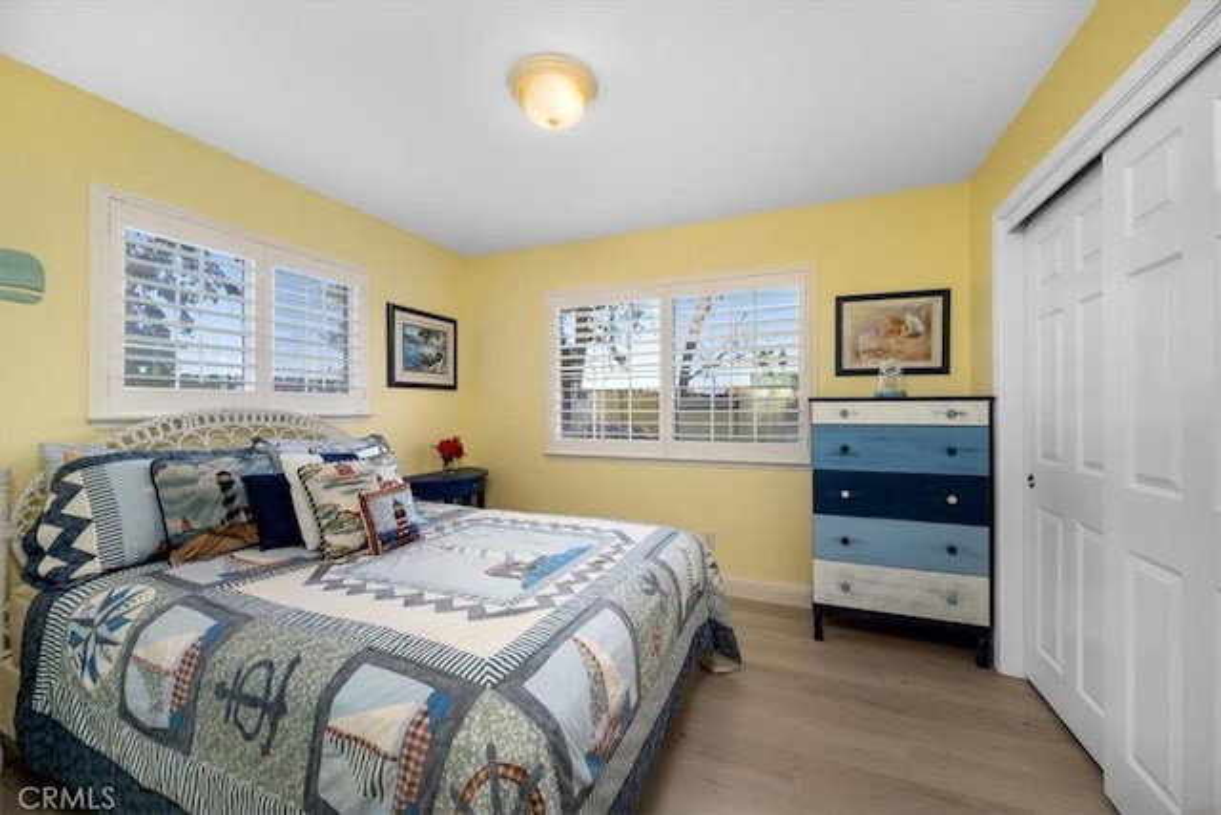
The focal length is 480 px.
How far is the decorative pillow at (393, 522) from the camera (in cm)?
188.9
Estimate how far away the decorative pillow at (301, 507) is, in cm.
185.4
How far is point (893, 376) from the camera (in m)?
2.65
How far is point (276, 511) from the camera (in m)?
1.87
